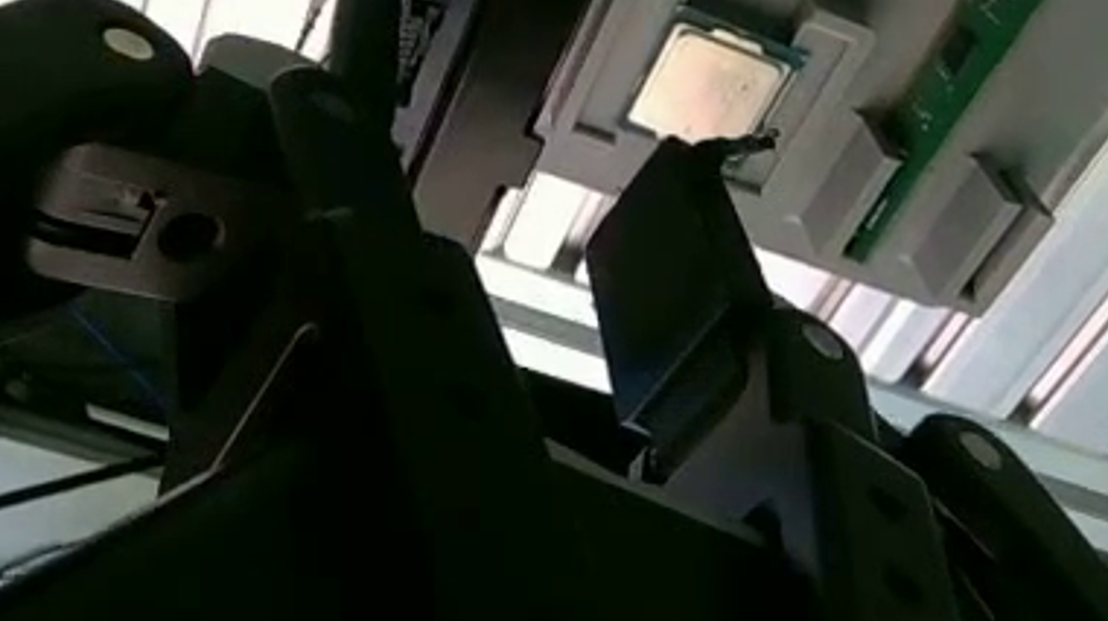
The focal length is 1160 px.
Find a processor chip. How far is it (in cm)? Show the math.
Position in the image: (709, 86)
Opposite edges: (654, 63), (763, 118)
Apparent size = √((763 − 654)² + (118 − 63)²) = 122 px
True size ≈ 3.2 cm
Depth = focal length × true size / apparent size = 1160 × 3.2 / 122 = 30.4 cm
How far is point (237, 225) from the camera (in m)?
0.11
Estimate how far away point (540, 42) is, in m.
0.15
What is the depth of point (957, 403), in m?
0.36
